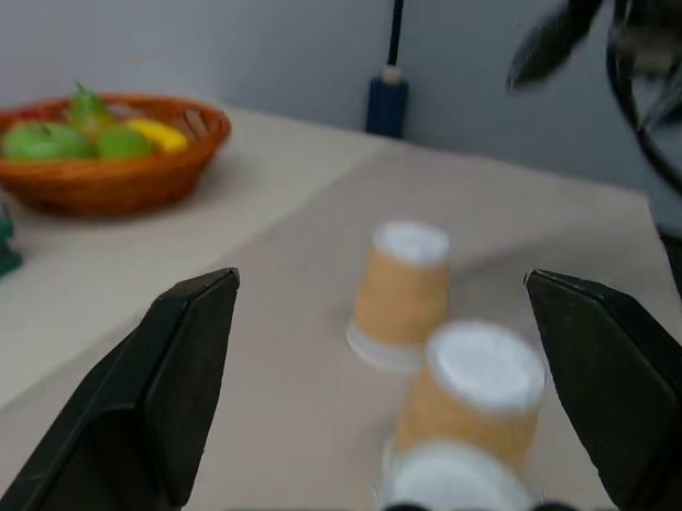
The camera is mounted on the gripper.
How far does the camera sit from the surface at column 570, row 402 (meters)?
0.083

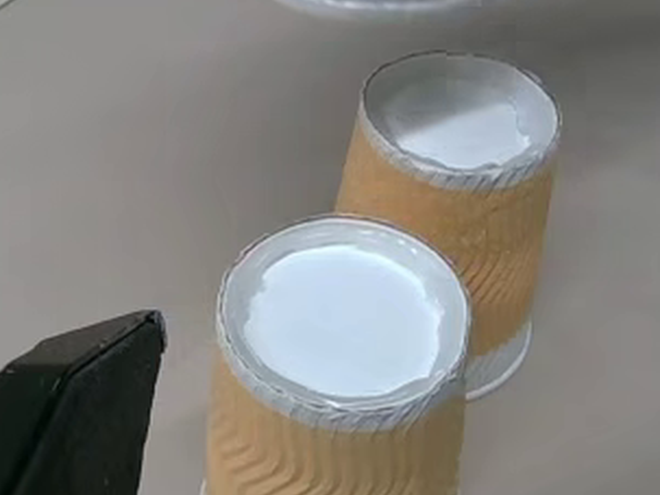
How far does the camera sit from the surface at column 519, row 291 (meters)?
0.238

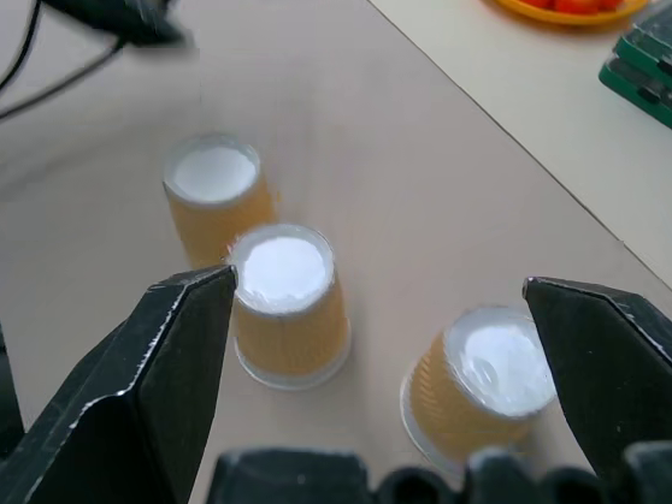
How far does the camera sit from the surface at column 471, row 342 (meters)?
0.208

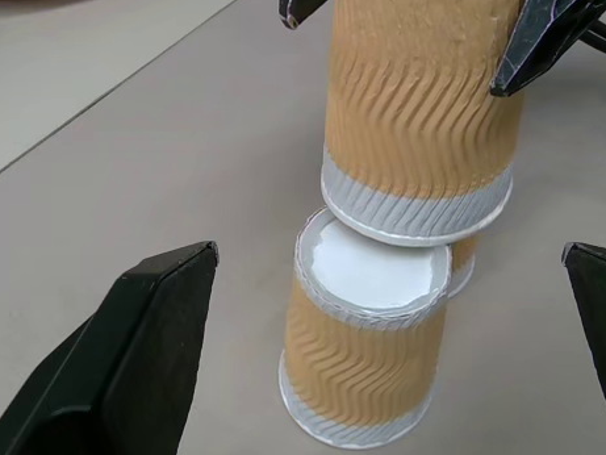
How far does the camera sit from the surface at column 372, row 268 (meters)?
0.165

